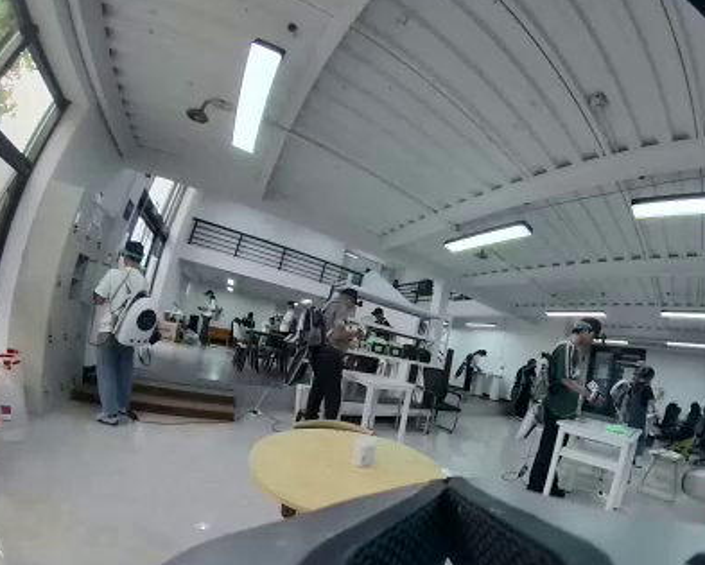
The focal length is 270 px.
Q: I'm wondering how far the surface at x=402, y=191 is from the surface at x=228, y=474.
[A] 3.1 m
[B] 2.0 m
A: A
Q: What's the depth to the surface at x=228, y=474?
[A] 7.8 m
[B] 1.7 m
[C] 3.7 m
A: B
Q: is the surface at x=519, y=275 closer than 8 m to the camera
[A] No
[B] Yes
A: B
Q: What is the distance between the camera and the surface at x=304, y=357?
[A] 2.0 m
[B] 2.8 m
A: B
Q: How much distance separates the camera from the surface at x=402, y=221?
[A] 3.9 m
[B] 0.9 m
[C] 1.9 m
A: A
